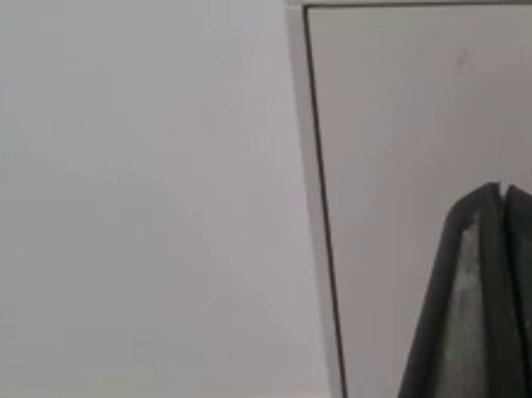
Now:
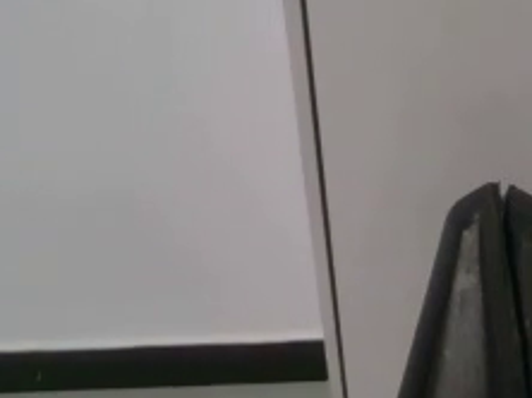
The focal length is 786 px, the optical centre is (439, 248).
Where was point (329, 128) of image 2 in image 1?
[344, 288]
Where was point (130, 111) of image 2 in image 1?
[158, 214]
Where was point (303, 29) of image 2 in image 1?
[323, 222]
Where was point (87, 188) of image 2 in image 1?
[117, 278]
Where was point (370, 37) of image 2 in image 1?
[379, 222]
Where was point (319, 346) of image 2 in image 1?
out of view
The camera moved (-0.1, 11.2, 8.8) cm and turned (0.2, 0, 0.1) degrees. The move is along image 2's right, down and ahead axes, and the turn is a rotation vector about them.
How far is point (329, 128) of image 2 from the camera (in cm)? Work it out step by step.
Match in image 1: (344, 288)
Lens distortion: small
Without the rotation = (344, 288) rotated by (-0.2, 0, -0.1) degrees = (344, 291)
Disparity in y = 291 - 128 = 163 px
Pixels from centre = 291 - 248 = 43 px
Depth = (focal length × move down - pixels from centre × move ahead) / disparity = (786 × 11.2 - 43 × 8.8) / 163 = (8803.2 - 378.4) / 163 = 8424.8 / 163 = 51.7 cm
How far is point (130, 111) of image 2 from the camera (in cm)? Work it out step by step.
Match in image 1: (158, 214)
Lens distortion: small
Without the rotation = (158, 214) rotated by (-0.2, 0, -0.1) degrees = (158, 217)
Disparity in y = 217 - 111 = 106 px
Pixels from centre = 217 - 248 = -31 px
Depth = (focal length × move down - pixels from centre × move ahead) / disparity = (786 × 11.2 - (-31) × 8.8) / 106 = (8803.2 - (-272.8)) / 106 = 9076 / 106 = 85.6 cm
